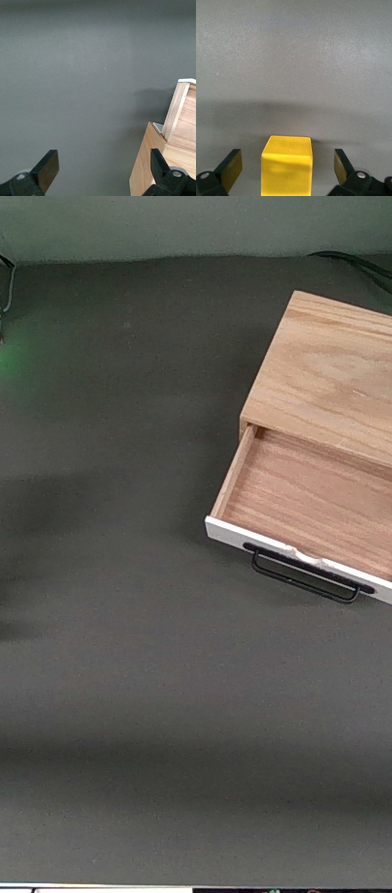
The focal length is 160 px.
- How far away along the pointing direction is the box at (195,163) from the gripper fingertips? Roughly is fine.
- 22cm
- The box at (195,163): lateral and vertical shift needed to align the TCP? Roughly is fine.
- 21cm to the right; 12cm down
